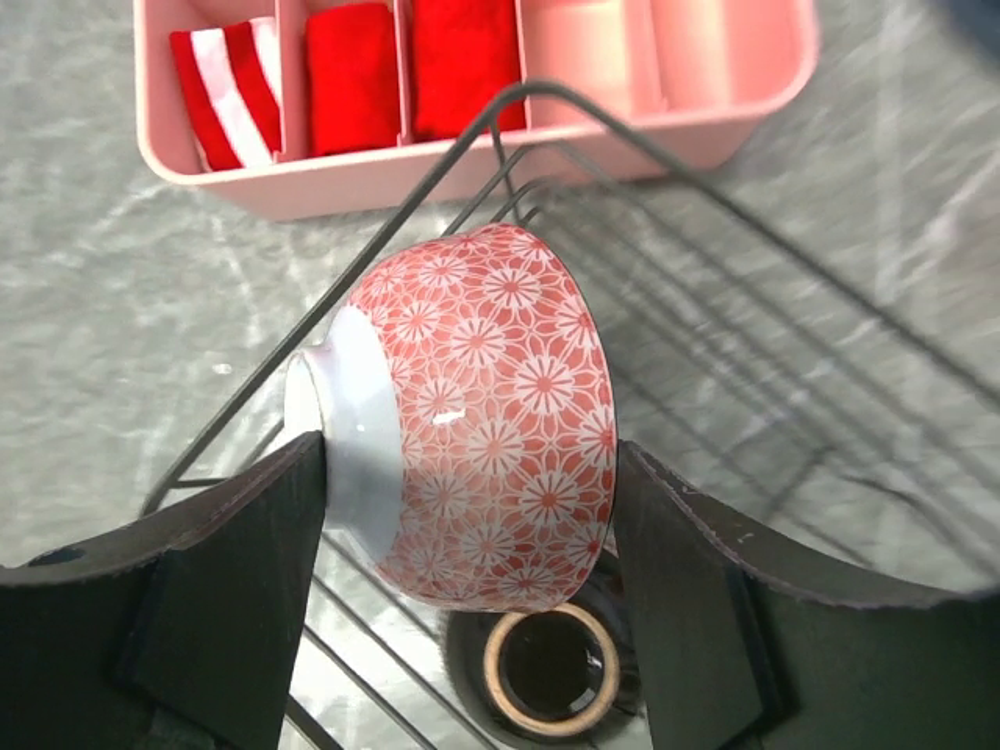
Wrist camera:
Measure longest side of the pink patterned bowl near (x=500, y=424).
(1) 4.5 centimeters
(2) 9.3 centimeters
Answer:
2
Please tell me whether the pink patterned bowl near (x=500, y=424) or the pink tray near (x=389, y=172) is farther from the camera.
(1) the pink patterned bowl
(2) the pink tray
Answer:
2
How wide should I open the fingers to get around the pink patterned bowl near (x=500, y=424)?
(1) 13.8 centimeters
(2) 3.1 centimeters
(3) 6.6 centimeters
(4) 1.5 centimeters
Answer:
3
